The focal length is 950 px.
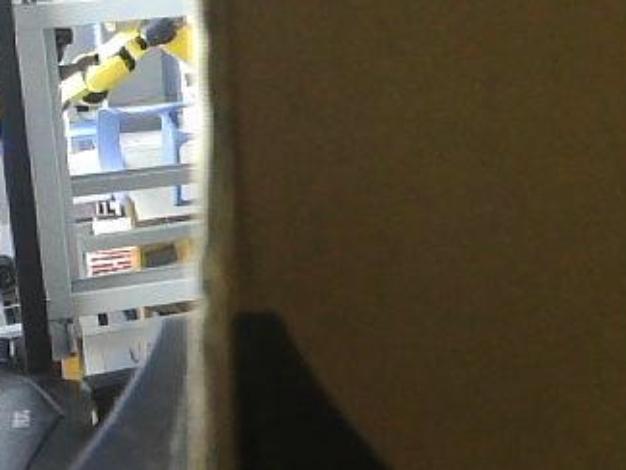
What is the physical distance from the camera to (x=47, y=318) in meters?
1.847

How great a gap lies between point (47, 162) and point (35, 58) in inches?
7.84

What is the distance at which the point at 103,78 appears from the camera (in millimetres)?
3306

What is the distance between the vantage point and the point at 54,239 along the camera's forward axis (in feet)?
5.829

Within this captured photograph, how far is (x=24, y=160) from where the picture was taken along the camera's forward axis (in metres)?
1.682

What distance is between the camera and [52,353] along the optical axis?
1.899m

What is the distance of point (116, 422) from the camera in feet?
0.299

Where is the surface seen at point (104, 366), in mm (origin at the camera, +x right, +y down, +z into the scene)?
(-435, 276, 1999)

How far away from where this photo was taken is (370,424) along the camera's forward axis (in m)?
0.145

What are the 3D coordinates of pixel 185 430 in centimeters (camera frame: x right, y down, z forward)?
(-1.2, 1.8, 9.0)

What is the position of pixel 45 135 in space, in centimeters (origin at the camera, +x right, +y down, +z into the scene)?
(-48.3, -17.7, 167.8)

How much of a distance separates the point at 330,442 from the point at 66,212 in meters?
1.738

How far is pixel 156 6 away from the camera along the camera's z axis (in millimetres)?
1923

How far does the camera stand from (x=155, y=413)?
0.093 metres
